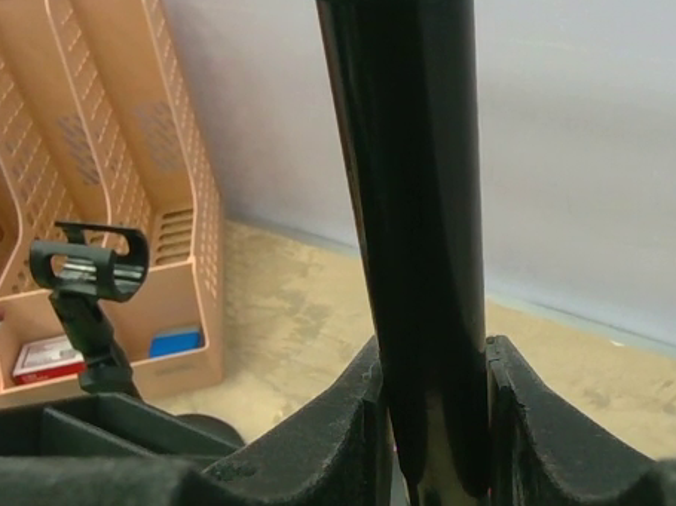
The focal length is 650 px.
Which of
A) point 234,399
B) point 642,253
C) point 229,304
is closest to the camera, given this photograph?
point 642,253

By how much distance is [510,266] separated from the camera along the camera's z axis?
2.002 ft

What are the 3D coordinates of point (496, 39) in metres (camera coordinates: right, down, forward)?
(0.128, -0.171, 0.510)

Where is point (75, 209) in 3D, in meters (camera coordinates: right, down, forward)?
(-0.291, -0.047, 0.787)

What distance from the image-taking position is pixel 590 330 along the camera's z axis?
55.1cm

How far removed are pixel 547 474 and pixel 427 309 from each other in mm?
34

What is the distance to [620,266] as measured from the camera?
0.53 m

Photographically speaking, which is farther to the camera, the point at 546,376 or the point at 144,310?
the point at 144,310

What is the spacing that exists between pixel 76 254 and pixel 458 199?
314mm

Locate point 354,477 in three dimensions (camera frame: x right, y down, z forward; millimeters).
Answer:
(2, 28, 81)

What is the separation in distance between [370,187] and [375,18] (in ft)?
0.07

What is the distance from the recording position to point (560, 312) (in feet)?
1.91

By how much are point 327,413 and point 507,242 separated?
0.53m

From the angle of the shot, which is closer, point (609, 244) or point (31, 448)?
point (31, 448)

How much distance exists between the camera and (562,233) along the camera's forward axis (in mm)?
553

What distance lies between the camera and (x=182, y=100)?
27.37 inches

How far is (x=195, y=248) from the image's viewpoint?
1.951 ft

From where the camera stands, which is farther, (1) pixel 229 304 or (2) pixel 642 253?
(1) pixel 229 304

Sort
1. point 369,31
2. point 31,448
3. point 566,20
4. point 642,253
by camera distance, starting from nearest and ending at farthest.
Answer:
point 369,31
point 31,448
point 566,20
point 642,253

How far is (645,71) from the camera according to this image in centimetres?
44.5

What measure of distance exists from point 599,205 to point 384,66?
49.0 centimetres

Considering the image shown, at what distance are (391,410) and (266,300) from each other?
55.6cm

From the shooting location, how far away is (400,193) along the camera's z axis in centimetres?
8.6
